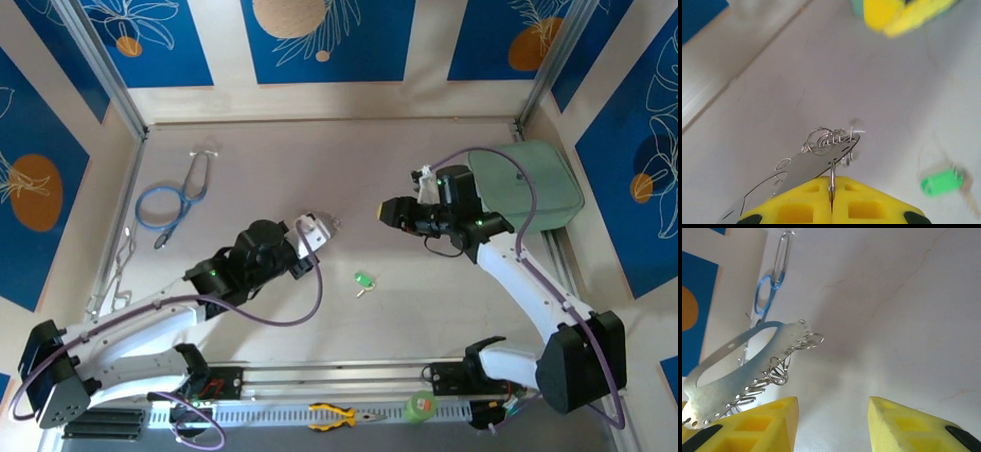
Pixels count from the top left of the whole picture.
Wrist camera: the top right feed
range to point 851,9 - 58.1 centimetres
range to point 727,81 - 60.3 centimetres
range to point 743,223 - 6.3 centimetres
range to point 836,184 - 8.3 centimetres
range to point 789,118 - 43.6 centimetres
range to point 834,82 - 44.8 centimetres
